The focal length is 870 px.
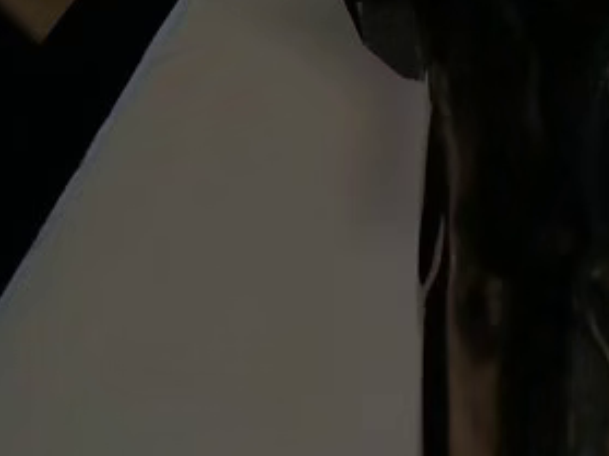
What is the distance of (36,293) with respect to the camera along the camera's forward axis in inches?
11.87

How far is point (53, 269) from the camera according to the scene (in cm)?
30.8

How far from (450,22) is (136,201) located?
262 mm

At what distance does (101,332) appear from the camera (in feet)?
0.98

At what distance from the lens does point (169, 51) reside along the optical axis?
14.96 inches

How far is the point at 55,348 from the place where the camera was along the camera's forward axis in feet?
0.96

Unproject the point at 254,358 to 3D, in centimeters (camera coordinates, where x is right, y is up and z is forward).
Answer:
(-1.6, -4.4, 30.5)

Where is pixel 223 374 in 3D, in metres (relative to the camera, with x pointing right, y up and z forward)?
(-0.026, -0.048, 0.299)

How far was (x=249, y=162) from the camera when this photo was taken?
0.35 meters

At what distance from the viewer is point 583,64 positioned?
0.238ft

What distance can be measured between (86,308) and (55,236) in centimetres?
3.1

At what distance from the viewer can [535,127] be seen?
0.07m

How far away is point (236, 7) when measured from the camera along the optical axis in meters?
0.41

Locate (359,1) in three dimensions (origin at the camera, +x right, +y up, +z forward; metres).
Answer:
(0.005, 0.023, 0.085)
